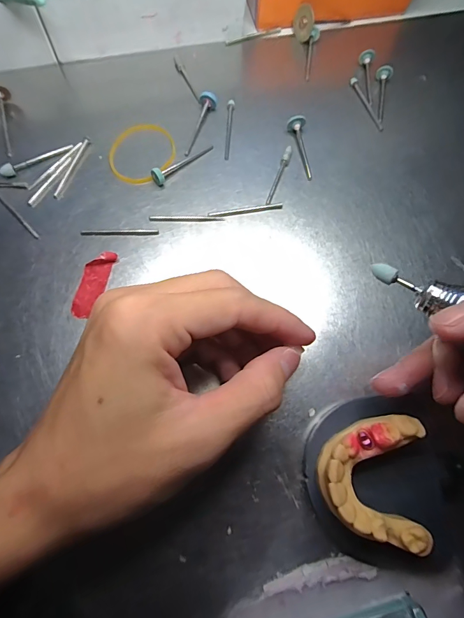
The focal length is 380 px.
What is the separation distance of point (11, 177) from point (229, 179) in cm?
12.9

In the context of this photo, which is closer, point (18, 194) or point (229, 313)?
point (229, 313)

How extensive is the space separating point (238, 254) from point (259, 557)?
0.488ft

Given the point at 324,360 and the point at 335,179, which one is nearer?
the point at 324,360

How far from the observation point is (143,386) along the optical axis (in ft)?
0.400

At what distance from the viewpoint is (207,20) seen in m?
0.259

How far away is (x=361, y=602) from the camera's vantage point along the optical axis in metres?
0.164

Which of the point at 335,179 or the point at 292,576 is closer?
the point at 292,576

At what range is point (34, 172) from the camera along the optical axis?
0.745ft

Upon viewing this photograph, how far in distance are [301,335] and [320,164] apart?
13.1 centimetres

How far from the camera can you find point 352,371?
0.643ft

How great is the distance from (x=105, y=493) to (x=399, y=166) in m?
0.240

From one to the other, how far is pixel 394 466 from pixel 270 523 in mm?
63

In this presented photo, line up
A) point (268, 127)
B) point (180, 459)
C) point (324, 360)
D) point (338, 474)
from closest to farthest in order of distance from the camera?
point (180, 459), point (338, 474), point (324, 360), point (268, 127)

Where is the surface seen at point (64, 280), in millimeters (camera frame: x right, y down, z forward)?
(-91, -15, 206)

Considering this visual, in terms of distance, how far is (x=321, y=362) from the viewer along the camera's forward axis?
0.649 ft

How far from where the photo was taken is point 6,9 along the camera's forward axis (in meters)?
0.226

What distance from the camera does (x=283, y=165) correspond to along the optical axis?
0.769 feet

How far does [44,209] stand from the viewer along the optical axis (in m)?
0.220

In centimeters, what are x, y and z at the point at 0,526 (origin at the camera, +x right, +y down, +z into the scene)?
(-7.1, 6.7, 11.6)

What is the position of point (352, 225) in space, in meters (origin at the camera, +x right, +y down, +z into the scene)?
(0.071, -0.049, 0.224)

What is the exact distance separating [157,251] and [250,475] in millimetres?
127

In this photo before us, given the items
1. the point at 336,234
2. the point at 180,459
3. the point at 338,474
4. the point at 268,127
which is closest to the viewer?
the point at 180,459
